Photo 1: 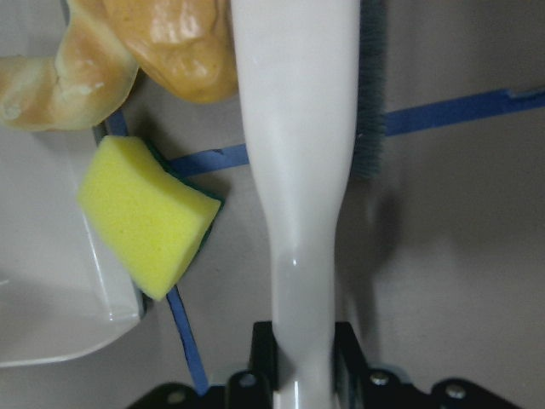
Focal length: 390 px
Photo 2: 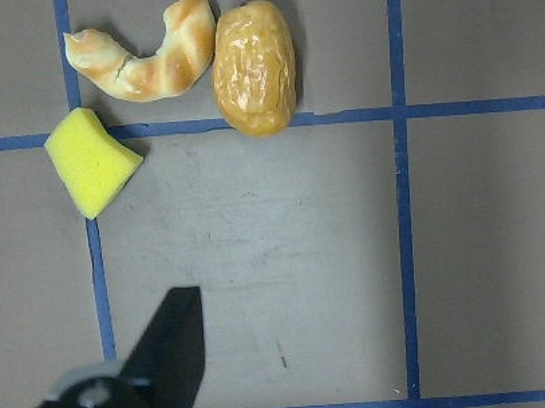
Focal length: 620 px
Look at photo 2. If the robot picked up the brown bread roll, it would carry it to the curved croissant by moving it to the left in the frame.
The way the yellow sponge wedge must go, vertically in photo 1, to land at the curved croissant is up.
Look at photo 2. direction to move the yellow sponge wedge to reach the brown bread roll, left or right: right
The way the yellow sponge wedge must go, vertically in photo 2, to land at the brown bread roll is up.
